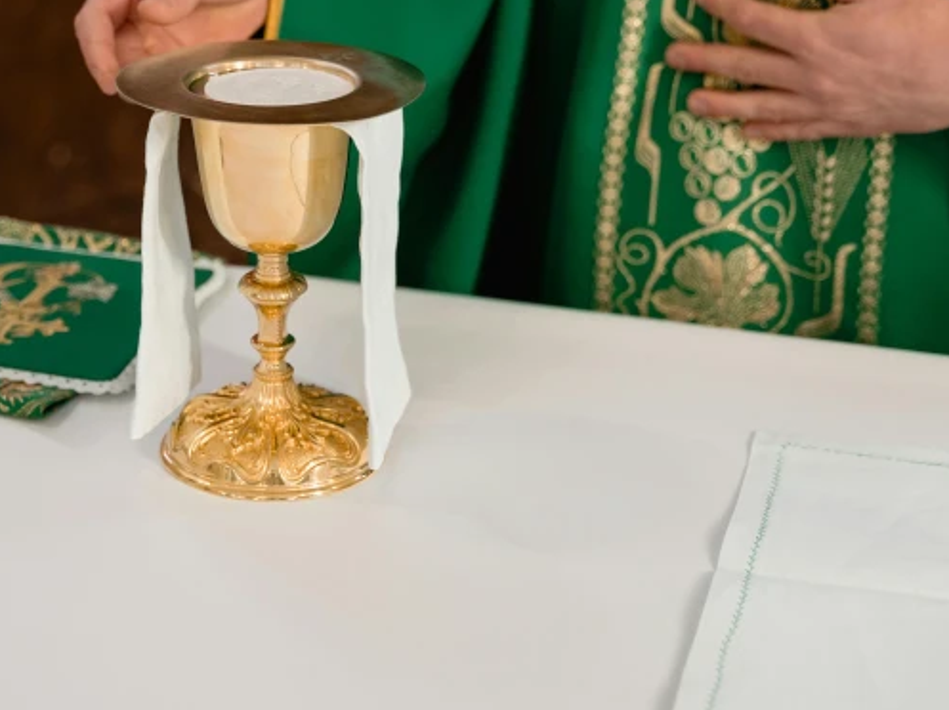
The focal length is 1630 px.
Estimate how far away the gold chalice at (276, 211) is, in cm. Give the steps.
Edge pixels: (271, 41), (271, 499)
True span ≈ 22.6 cm
Apparent span = 499 − 41 = 458 px
Distance from the camera = focal length × true span ÷ apparent span = 1630 × 22.6 ÷ 458 = 80.4 cm
